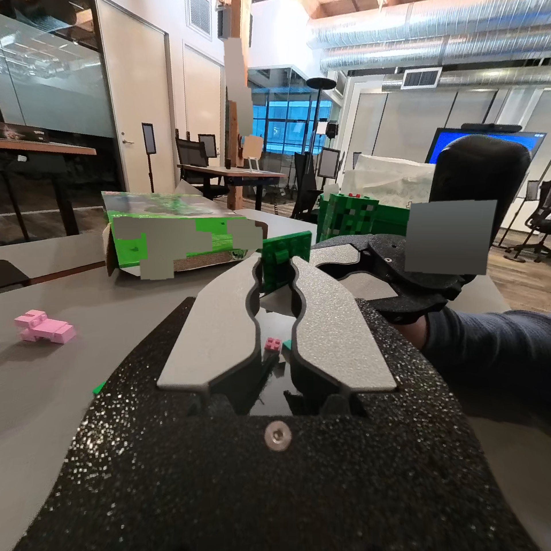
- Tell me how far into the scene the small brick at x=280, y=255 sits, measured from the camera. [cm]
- 13.9 cm
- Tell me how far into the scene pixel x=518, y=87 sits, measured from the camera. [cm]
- 407.8 cm
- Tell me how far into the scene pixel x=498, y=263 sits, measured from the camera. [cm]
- 306.5 cm
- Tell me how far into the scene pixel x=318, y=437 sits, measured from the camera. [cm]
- 4.9 cm
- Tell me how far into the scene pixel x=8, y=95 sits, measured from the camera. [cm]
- 238.4 cm
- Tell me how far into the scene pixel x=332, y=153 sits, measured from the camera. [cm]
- 264.7 cm
